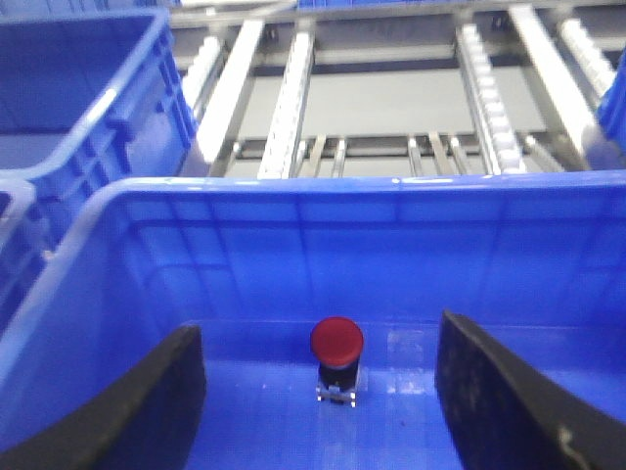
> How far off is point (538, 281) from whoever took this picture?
36.7 centimetres
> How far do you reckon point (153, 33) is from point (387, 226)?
36.3 centimetres
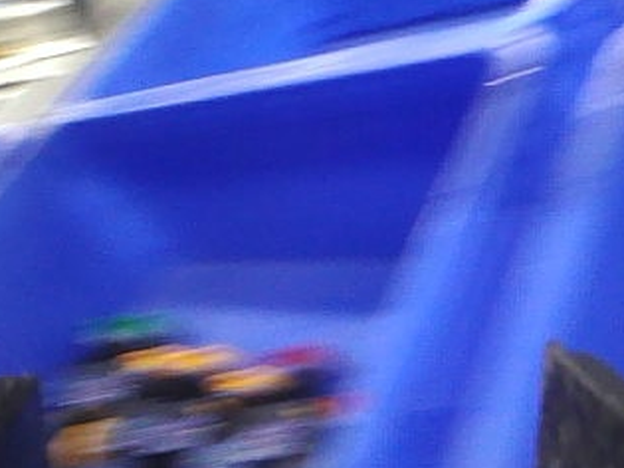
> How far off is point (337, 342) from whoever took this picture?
58.3 centimetres
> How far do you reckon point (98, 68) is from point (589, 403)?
70.9 centimetres
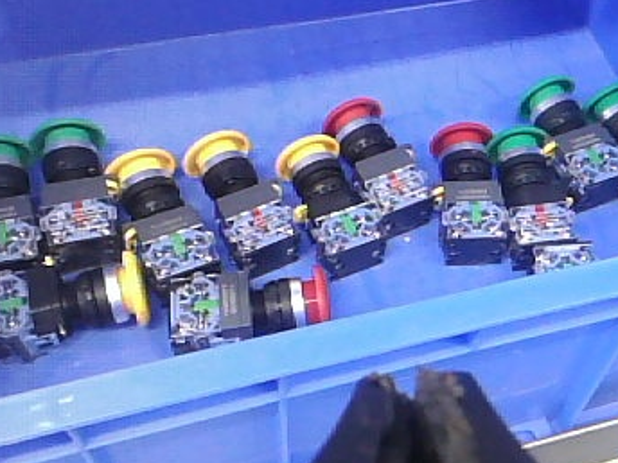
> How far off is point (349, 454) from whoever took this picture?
8.5 centimetres
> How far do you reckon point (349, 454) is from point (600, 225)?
43.9 centimetres
